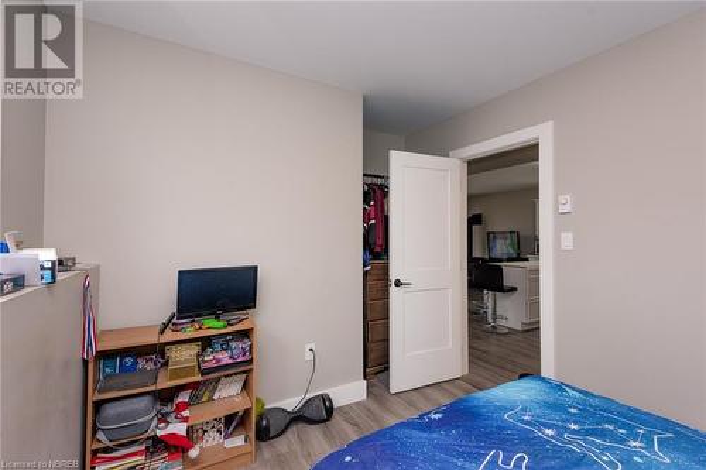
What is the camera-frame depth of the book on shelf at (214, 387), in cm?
179.1
